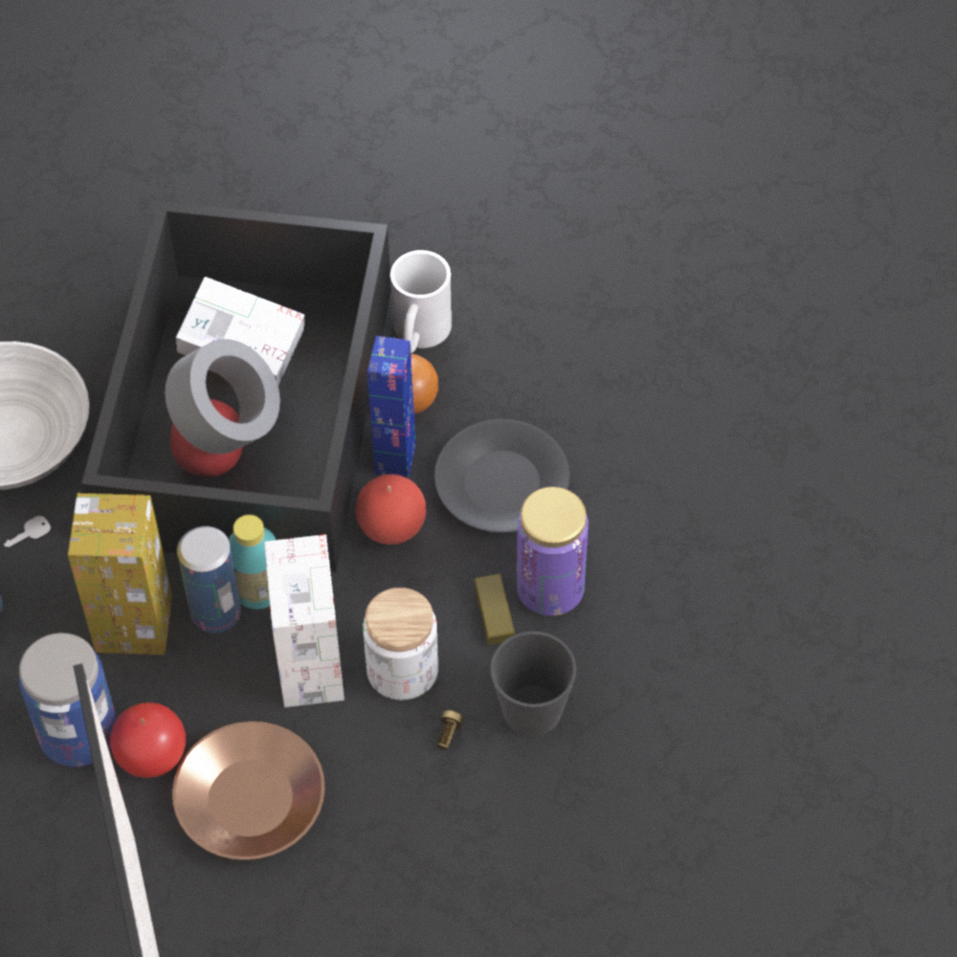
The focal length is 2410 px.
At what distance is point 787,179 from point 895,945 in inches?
37.98

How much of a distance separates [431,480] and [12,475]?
45.7cm

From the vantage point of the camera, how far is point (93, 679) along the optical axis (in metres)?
2.338

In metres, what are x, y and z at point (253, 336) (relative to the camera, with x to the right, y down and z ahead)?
(-0.244, -0.154, 2.610)

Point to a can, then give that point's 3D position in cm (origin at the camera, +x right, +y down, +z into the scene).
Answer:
(209, 579), at (-27.2, 10.2, 242.8)

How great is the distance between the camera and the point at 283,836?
2.381 meters

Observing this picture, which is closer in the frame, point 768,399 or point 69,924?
point 69,924

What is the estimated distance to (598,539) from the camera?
2.585 meters

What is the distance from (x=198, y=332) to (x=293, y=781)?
0.511 metres

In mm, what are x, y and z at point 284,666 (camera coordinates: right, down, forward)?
(-194, 188, 2404)

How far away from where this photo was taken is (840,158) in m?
2.875

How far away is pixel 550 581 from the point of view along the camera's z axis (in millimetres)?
2468

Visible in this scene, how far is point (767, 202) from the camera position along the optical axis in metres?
2.839

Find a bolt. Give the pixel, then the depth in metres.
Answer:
(449,727), 2.445 metres

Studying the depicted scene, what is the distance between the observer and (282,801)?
241.4cm

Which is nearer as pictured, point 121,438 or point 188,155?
point 121,438

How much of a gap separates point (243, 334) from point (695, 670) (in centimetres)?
60.8

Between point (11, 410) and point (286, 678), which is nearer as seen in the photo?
point (286, 678)

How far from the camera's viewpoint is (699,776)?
2.431 meters
